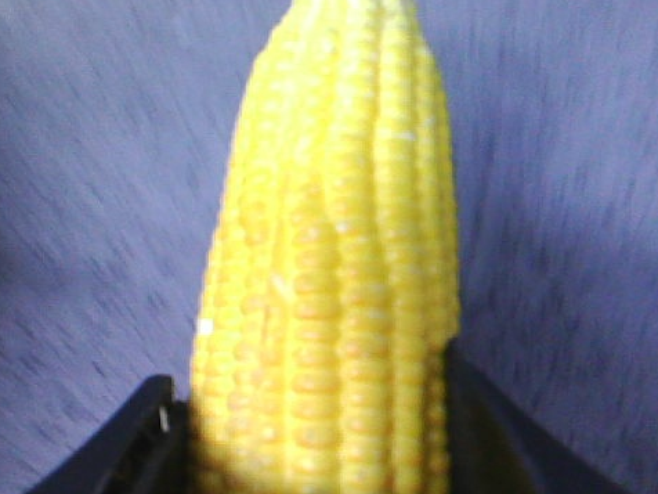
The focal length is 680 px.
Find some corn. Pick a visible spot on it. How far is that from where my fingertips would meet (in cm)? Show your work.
Where the fingertips would meet: pixel (316, 423), depth ~ 11.7 cm
Corn: pixel (328, 317), depth ~ 9.5 cm
Ahead = object depth - fingertip depth = 9.5 - 11.7 = -2.2 cm
Right of the fingertips ~ 0.1 cm
Down from the fingertips ~ -2.1 cm
Straight-line distance = sqrt(ahead**2 + right**2 + down**2) = sqrt((-2.2)**2 + 0.1**2 + (-2.1)**2) = 3.0 cm
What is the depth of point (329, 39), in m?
0.12
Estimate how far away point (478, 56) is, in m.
0.25
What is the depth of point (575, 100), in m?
0.24
